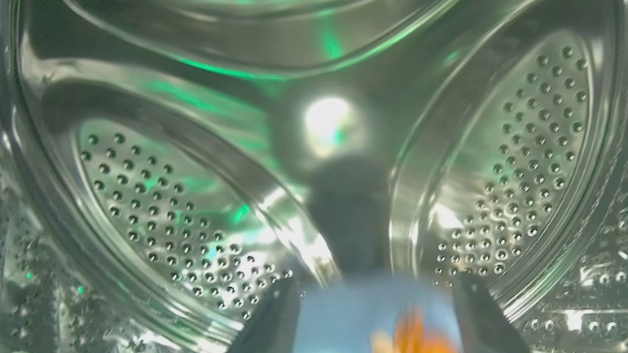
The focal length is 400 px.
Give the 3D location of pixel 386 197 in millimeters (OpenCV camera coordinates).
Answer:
(57, 17, 315)

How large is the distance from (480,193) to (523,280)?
83mm

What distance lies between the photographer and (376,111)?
0.998 feet

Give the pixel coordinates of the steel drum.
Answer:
[624, 175]

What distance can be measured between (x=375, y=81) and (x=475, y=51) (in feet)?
0.248

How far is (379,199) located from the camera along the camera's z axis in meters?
0.314

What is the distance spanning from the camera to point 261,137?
316mm

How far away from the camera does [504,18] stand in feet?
0.908

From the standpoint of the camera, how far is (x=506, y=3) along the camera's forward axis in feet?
0.888

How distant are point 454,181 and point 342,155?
0.318 ft

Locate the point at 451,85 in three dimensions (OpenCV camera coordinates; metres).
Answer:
(0.102, -0.068, 0.299)

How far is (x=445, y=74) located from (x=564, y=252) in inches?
6.53

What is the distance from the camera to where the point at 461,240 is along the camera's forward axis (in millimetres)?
323

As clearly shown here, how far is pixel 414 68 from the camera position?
29.4 centimetres

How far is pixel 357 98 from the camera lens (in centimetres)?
30.3
